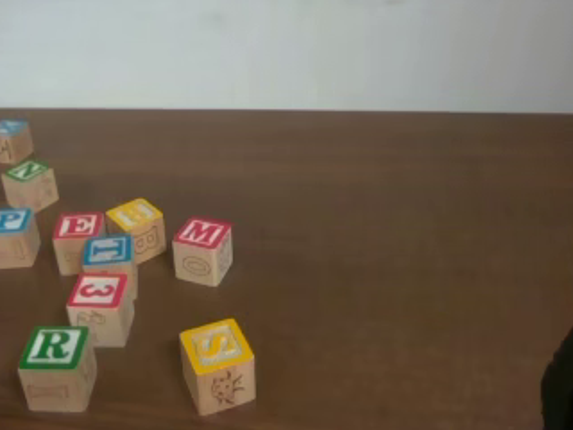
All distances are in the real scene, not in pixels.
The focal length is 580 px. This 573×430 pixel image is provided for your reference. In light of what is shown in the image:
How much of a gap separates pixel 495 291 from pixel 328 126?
0.260 m

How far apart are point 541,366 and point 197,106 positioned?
42.3 centimetres

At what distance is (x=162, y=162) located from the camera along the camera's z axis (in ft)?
1.717

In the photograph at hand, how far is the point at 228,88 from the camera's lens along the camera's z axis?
616 mm

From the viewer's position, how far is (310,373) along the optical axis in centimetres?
32.4

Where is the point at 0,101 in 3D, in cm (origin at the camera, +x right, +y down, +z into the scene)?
(-32.9, -13.0, 62.7)

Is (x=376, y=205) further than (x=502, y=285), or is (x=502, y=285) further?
(x=376, y=205)

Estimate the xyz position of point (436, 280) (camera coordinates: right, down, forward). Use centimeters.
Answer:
(9.5, 4.1, 39.4)

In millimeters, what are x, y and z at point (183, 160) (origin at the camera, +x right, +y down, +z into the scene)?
(-95, -50, 527)

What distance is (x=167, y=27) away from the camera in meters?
0.578

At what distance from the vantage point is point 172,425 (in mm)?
292

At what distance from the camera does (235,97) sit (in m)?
0.621

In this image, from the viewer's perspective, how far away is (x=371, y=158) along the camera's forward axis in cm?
53.6

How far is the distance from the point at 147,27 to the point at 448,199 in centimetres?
34.0

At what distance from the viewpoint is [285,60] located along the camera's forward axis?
597 mm

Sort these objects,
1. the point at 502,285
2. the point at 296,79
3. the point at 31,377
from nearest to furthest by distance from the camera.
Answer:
the point at 31,377, the point at 502,285, the point at 296,79

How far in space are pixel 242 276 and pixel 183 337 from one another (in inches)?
3.78

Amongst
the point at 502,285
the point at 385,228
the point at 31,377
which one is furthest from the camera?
the point at 385,228

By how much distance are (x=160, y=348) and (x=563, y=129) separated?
45.5 cm

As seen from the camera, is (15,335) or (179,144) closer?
(15,335)

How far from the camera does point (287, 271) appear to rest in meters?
0.398

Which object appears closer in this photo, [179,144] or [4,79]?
[179,144]

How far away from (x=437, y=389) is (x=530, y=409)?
0.044 metres
